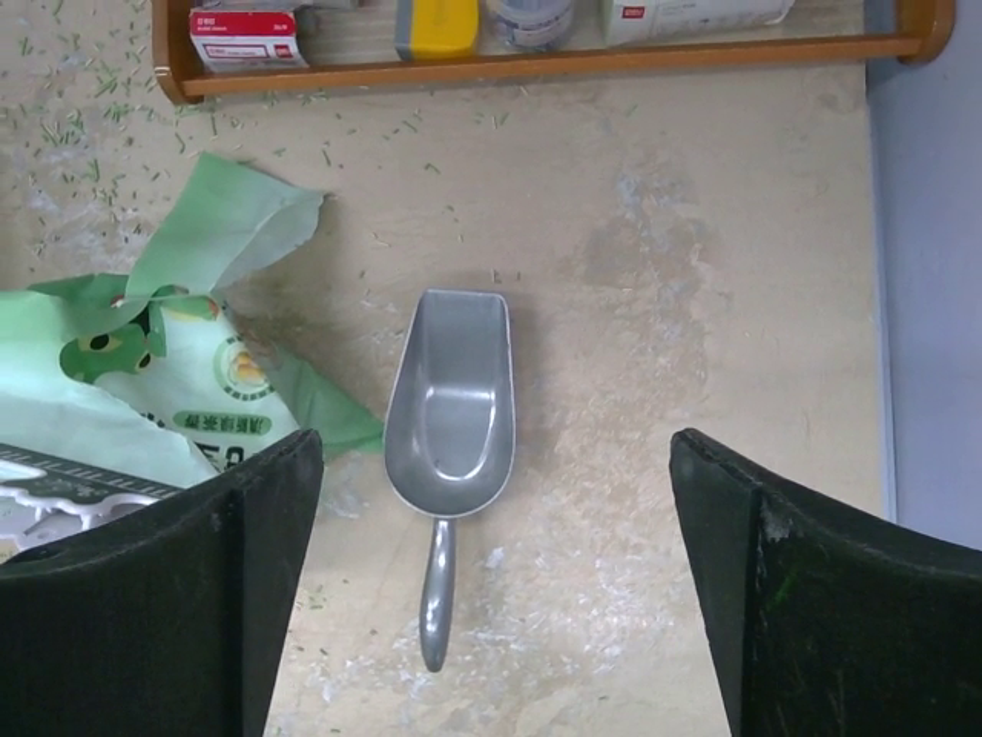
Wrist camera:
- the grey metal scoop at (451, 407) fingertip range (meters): 0.249
